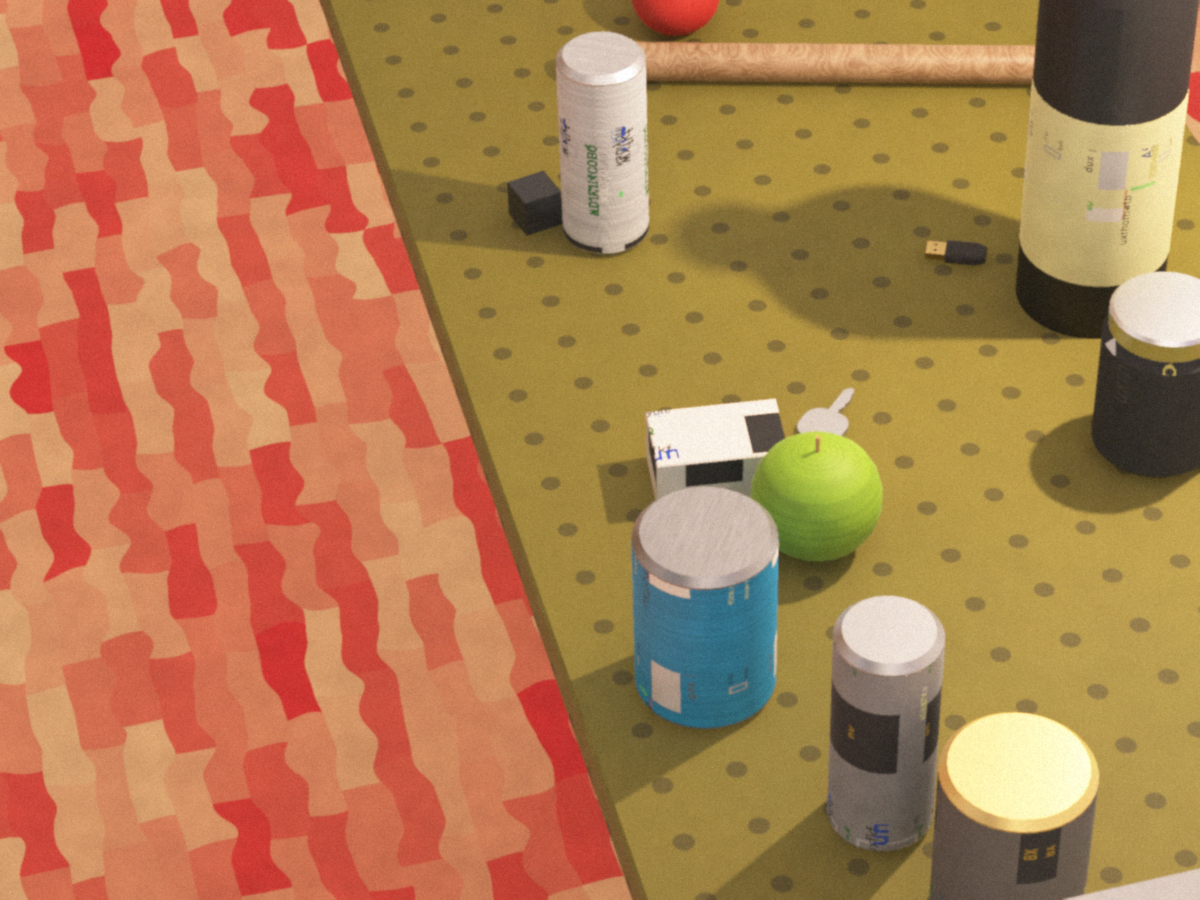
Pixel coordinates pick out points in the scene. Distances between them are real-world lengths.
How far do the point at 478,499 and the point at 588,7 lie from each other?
0.923m

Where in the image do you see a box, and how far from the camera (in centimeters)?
(710, 445), 171.4 centimeters

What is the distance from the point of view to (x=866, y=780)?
150.1 cm

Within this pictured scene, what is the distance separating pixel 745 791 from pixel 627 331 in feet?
1.214

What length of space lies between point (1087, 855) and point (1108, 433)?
345 mm

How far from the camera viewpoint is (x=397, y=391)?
3065 mm

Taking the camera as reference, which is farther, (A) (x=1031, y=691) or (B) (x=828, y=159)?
(B) (x=828, y=159)

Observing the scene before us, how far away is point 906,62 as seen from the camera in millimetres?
2004

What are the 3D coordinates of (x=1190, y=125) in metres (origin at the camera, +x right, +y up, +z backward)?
(0.641, 0.352, -3.357)

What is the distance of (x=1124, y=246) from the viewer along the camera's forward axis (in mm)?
1780

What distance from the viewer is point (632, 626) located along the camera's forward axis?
1660 mm

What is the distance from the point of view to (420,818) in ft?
8.695

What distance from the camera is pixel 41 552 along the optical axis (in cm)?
290.8

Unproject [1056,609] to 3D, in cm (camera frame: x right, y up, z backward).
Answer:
(24.5, -8.6, -166.1)

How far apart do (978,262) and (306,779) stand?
1.026 meters

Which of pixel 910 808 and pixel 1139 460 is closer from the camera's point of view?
pixel 910 808

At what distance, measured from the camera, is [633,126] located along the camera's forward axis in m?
1.836

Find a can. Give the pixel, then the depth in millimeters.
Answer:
[1013,811], 1411 millimeters

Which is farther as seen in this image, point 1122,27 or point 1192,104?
point 1192,104
